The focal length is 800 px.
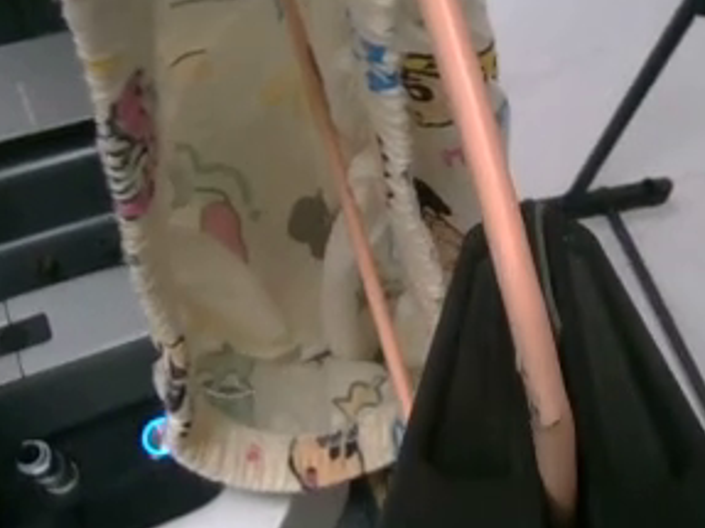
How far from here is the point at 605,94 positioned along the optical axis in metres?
1.43

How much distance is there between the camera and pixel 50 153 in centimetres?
34.6

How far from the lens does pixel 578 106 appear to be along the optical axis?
141.0cm

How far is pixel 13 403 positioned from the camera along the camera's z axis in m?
0.31

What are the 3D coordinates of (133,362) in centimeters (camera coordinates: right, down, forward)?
(-8.4, 3.8, 32.3)

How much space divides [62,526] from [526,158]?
1.13 m

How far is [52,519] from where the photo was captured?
0.31m

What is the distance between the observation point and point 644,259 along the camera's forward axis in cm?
127.2

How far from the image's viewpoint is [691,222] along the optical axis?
1321mm

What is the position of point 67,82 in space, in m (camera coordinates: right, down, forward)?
(-0.122, -0.079, 0.359)

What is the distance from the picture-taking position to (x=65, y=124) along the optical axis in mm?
347

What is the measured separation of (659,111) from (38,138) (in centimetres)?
131.4

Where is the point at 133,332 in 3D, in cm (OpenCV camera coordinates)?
(-8.4, 2.7, 32.3)

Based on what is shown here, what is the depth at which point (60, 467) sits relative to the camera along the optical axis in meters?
0.31
